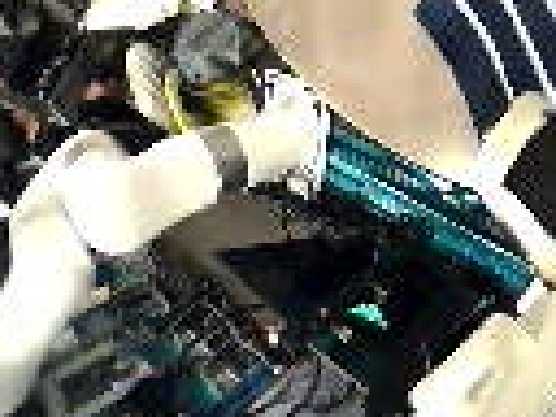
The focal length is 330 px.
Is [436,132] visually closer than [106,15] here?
Yes

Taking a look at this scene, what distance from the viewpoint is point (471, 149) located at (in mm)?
241

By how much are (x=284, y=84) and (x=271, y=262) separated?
0.842 feet

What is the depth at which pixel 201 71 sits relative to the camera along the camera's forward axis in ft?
4.65

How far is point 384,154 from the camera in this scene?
1.300ft

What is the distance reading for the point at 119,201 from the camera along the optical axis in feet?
1.09

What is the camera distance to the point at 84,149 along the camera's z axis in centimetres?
35.8

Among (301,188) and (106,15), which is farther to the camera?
(106,15)

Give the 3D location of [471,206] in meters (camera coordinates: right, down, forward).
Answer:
(0.217, 0.003, 0.330)

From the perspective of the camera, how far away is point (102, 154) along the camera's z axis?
0.35 m

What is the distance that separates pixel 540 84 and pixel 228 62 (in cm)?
144.4

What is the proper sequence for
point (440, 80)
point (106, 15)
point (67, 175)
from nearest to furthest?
point (440, 80) → point (67, 175) → point (106, 15)

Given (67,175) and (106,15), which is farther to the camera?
(106,15)

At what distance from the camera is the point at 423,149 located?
279 mm

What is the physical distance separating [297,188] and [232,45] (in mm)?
1106

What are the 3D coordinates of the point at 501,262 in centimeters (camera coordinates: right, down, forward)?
(25.4, 7.2, 32.3)

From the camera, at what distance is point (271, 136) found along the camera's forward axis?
426 mm

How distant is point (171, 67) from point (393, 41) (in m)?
1.52

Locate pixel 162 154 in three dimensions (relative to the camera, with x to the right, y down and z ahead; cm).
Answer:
(-13.0, -5.8, 36.5)

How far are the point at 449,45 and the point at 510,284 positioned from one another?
0.946ft

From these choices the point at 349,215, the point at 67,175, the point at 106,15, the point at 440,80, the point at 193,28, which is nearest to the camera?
the point at 440,80

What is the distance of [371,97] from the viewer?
30.0 centimetres

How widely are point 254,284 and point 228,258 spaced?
0.06 m
